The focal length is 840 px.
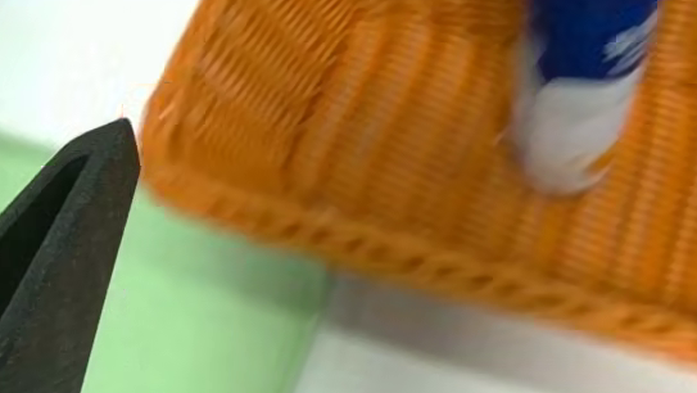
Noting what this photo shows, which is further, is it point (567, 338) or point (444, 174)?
point (444, 174)

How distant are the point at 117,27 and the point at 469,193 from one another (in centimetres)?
23.4

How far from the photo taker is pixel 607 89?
30.6cm

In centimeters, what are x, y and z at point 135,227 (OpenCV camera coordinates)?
(-10.9, 1.6, 43.1)

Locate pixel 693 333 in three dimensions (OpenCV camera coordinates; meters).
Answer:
(0.121, 0.048, 0.287)

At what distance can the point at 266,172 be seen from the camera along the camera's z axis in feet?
1.336

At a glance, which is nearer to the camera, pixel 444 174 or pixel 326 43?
pixel 444 174

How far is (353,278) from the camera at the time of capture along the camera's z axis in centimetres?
40.6

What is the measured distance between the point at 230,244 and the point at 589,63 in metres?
0.205

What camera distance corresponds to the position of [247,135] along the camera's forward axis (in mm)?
397

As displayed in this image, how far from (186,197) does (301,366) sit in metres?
0.103

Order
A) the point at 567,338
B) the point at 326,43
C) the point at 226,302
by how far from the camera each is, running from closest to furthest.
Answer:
the point at 567,338
the point at 226,302
the point at 326,43

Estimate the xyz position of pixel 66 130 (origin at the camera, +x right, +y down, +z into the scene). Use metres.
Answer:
(-0.156, -0.037, 0.465)

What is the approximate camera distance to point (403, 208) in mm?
407

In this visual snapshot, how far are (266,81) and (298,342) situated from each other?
0.127 meters

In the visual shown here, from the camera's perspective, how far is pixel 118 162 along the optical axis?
11.2 cm

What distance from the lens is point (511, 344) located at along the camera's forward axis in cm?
38.2

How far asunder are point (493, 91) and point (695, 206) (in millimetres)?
114

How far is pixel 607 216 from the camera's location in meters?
0.391

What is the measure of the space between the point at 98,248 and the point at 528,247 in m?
0.309

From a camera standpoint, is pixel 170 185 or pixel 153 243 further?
pixel 153 243

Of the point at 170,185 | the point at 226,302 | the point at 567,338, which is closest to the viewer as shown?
the point at 170,185

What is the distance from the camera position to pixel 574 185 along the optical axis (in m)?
0.379
